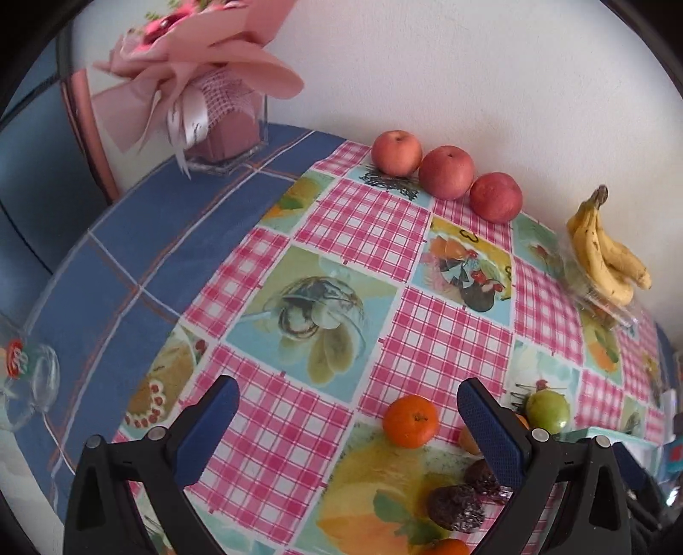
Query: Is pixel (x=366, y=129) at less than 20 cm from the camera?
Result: Nope.
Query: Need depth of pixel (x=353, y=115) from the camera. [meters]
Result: I'd estimate 0.356 m.
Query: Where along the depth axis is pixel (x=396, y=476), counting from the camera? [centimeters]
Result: The depth is 16.0 cm.
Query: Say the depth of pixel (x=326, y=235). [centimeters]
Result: Roughly 26.4 cm.
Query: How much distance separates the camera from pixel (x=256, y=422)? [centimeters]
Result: About 17.1 cm.
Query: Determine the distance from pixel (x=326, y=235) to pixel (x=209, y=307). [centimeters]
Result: It's about 13.6 cm.
